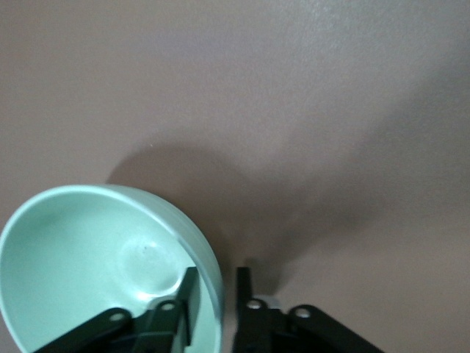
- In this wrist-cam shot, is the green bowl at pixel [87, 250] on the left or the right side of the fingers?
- Left.
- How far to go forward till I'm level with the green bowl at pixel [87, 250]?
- 2.3cm.
